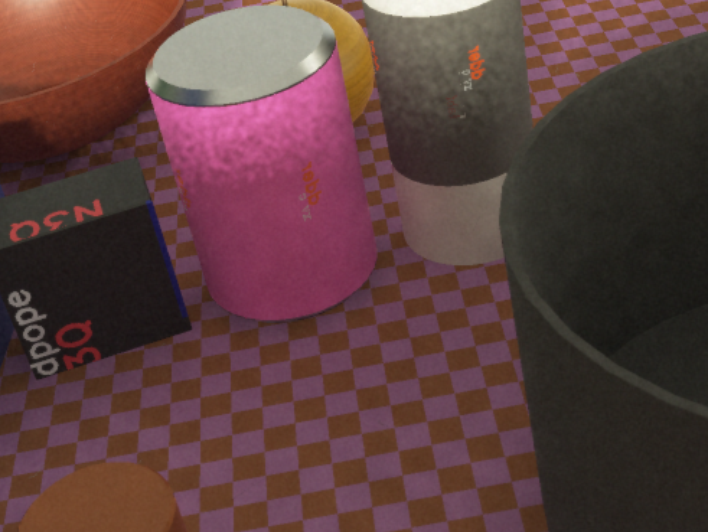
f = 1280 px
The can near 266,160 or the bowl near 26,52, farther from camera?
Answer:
bowl
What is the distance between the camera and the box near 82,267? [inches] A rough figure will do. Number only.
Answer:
19
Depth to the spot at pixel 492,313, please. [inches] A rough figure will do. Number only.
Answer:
20
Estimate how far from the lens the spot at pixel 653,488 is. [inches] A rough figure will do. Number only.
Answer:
12
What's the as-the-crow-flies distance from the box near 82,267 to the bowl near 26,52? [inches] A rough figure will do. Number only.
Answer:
11
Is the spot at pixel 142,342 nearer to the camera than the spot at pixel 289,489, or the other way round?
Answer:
spot at pixel 289,489
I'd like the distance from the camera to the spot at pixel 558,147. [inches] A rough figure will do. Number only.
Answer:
16
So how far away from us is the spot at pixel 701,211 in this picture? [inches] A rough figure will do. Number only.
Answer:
18
